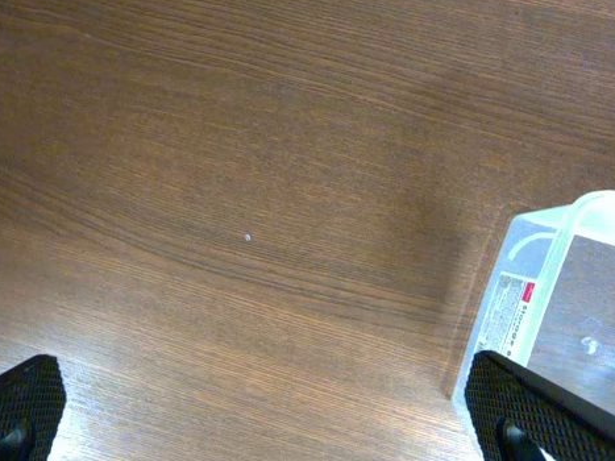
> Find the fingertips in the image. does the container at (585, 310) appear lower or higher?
higher
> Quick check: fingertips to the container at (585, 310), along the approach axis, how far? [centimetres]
~19.3 cm
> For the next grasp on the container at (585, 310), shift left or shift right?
right
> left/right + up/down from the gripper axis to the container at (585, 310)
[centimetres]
24.4 cm right / 13.0 cm down
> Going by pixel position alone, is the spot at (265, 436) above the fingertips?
no
